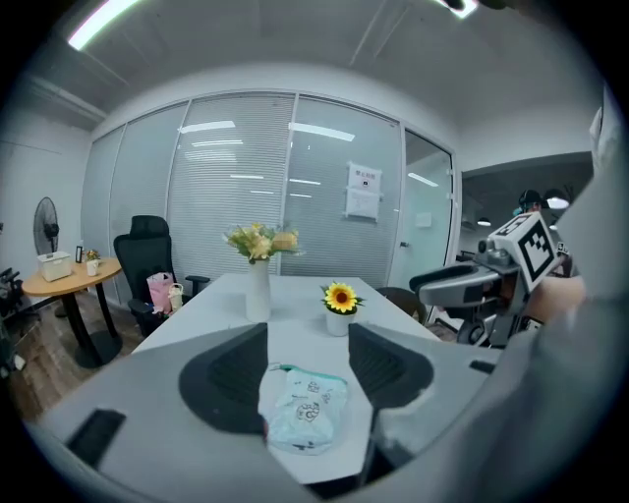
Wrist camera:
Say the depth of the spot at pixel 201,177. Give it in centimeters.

100.3 centimetres

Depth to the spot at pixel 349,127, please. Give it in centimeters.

113.4 centimetres

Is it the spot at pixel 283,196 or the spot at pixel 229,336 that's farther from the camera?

The spot at pixel 283,196

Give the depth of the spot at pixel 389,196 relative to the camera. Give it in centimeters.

130.1 centimetres

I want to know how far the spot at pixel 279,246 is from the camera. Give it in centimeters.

42.4 centimetres

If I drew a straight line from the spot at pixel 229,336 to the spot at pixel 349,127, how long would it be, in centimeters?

165.1 centimetres

